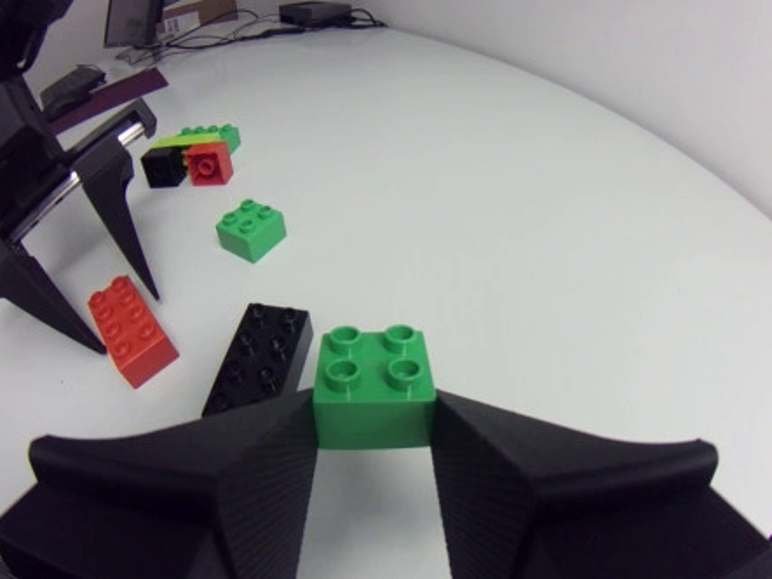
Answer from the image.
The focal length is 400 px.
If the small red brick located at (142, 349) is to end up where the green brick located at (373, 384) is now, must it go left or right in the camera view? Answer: right
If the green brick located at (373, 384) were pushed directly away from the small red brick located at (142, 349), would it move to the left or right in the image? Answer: right
